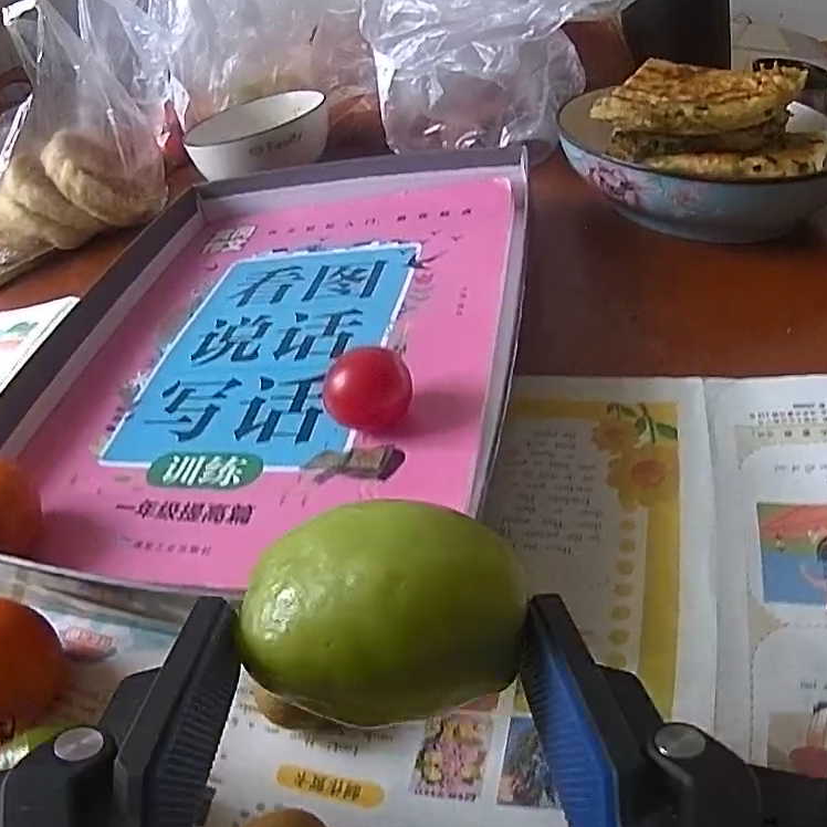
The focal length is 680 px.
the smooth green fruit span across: 4.7 centimeters
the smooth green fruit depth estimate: 10.0 centimeters
